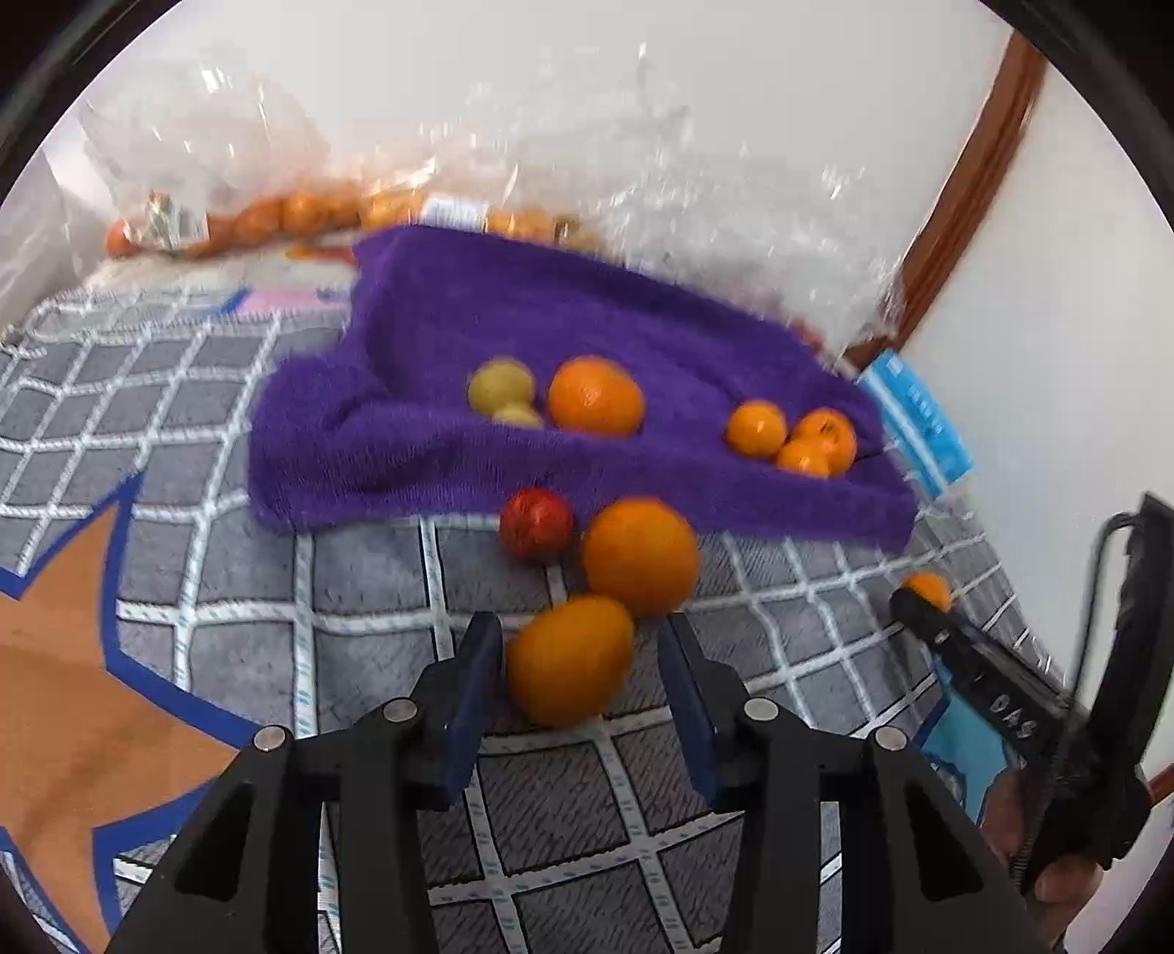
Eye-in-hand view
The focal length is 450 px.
Looking at the picture, what's the actual width of the small red fruit (cm)? Tell me briefly. -> Maybe 2.5 cm.
Which is the far one, the orange or the small red fruit? Answer in a sentence. -> It's the small red fruit.
I want to know how far the small red fruit at (536, 523) is from the orange at (569, 661). Answer in cm. Tell me briefly. -> 4.9 cm or so.
